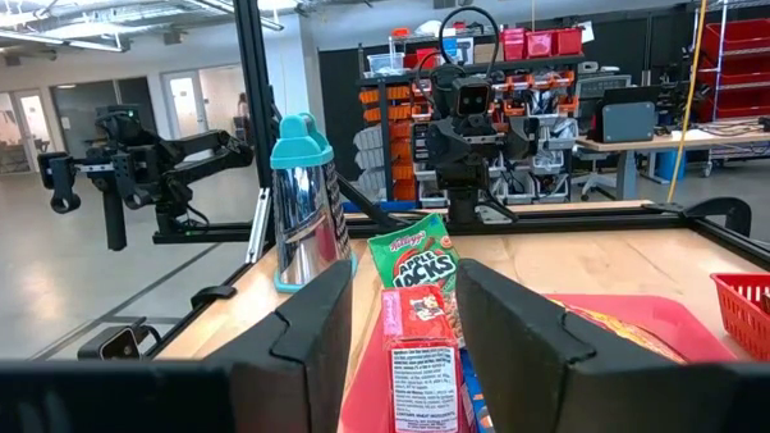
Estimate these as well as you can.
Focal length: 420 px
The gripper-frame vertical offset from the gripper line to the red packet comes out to 12.0 cm down.
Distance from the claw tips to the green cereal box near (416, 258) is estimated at 26.6 cm.
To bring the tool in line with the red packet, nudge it right.
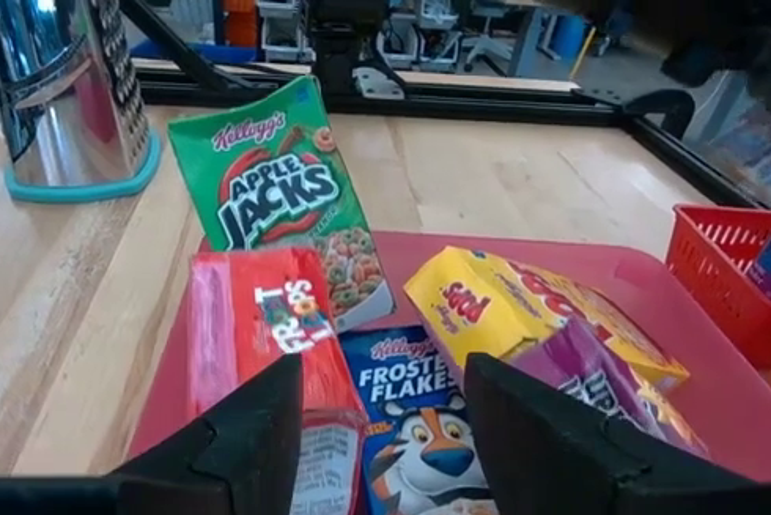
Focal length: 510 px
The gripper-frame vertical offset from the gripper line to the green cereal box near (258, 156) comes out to 2.9 cm up.
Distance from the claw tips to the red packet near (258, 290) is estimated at 5.4 cm.
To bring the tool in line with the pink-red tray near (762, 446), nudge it right.
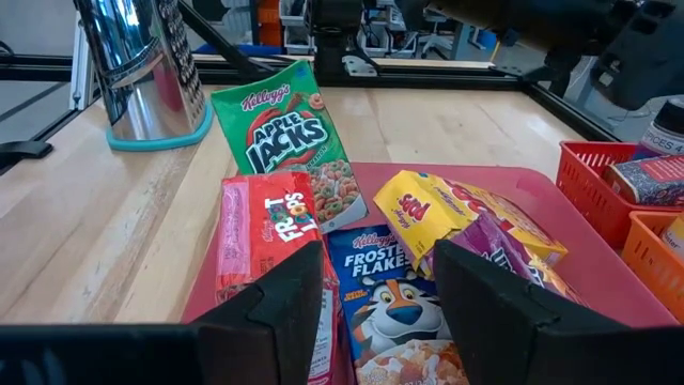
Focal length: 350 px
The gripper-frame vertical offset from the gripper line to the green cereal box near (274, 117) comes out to 2.2 cm up.
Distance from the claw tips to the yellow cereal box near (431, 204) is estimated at 11.4 cm.
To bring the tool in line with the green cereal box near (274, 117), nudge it left.
